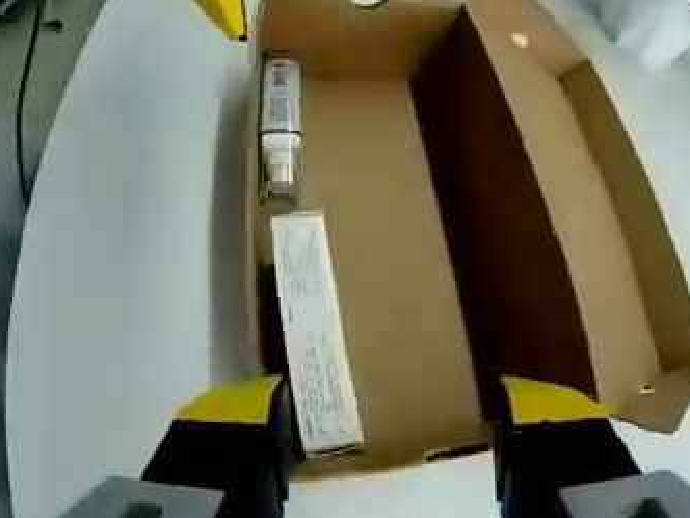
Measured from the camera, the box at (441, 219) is 30.5 cm away.
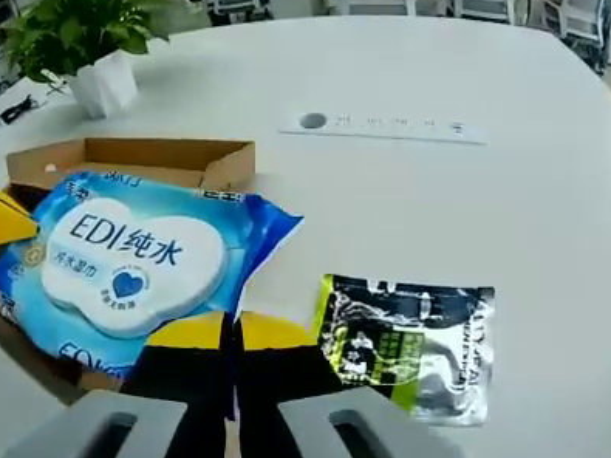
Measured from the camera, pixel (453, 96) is 46.7 cm away.
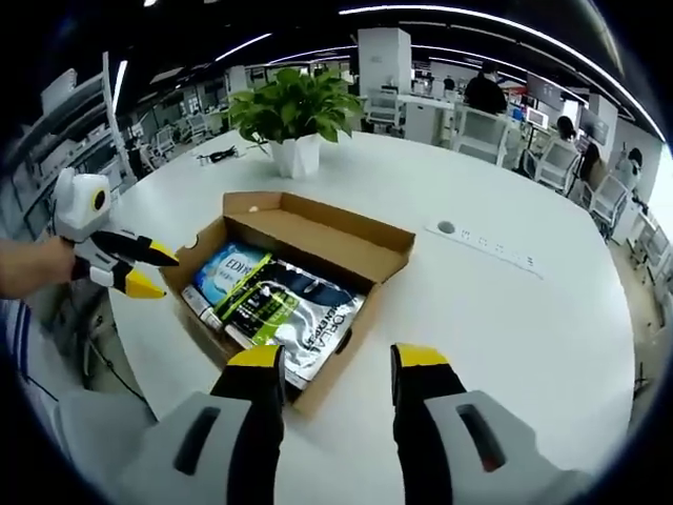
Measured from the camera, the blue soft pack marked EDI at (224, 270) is 32.2 cm away.
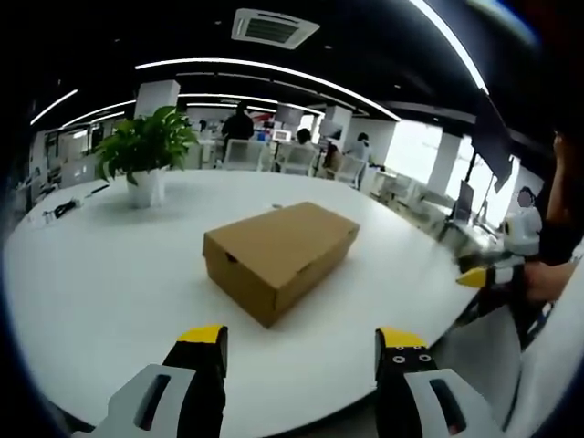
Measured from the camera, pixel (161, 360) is 15.8 cm away.
